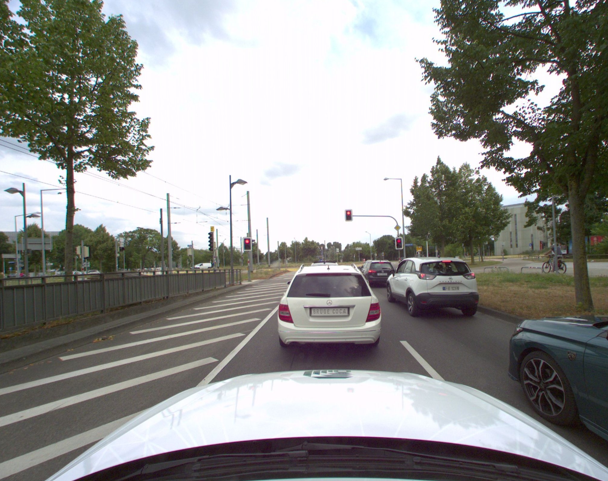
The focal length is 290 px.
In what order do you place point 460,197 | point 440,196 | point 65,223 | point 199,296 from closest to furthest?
point 65,223 → point 199,296 → point 460,197 → point 440,196

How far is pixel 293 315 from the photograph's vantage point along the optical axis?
442 centimetres

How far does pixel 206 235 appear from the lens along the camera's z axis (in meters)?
21.4

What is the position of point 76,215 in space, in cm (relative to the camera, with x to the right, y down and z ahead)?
(-527, -55, 722)

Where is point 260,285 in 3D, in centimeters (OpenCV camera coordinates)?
(-269, 281, 1832)

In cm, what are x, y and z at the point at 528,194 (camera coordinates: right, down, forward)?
(662, -134, 823)

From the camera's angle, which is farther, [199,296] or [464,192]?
[464,192]

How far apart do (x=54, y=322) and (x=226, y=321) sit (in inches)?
132

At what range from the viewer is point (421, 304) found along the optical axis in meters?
7.10

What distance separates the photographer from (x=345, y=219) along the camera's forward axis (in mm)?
24315

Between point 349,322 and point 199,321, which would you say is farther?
point 199,321

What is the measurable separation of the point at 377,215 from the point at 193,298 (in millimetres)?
17003

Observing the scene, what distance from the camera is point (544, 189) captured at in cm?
808

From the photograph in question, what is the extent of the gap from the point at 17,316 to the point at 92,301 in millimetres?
1584

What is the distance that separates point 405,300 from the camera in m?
7.92

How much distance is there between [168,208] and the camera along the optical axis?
103 feet

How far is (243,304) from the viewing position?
408 inches

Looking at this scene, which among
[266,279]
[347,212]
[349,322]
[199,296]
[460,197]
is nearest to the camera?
[349,322]

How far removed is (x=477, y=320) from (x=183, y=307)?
28.0 ft

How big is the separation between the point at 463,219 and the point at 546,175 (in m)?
24.3

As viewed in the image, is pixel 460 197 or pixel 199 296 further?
pixel 460 197

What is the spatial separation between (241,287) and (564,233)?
5710 centimetres

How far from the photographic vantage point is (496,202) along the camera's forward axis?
1434 inches
